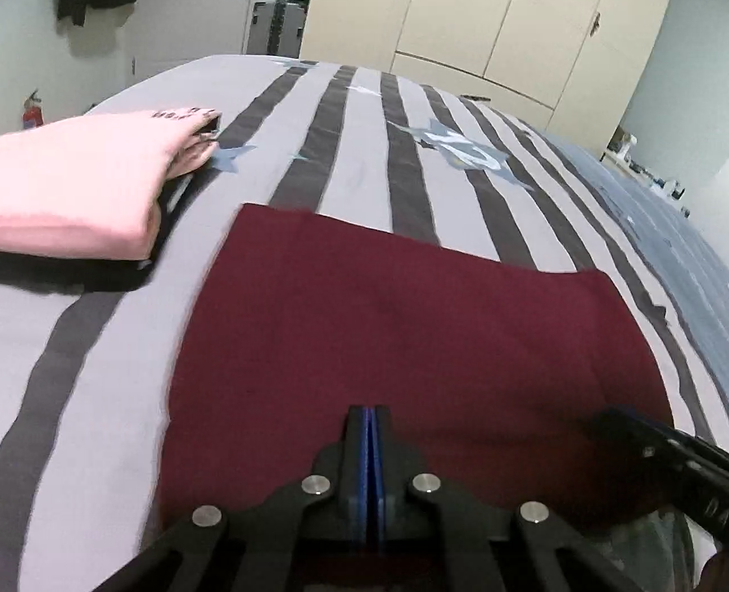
Find the real distance, not the image one, between the spot at pixel 464,415 and the spot at pixel 476,565. Give it in inches. Digits only. 4.0
I want to know how far the spot at pixel 464,415 is from the camera. Give it in inches. Digits only. 5.7
I want to know how far the spot at pixel 348,334 is from the camera. Give it in inches. Digits only. 6.5
Along the viewing direction, how far away is the spot at pixel 264,472? Give it in inches. Digits only. 4.1
how far behind the spot at pixel 258,409, depth-wise, is the spot at pixel 403,360? Give it in inches. Digits only. 1.5
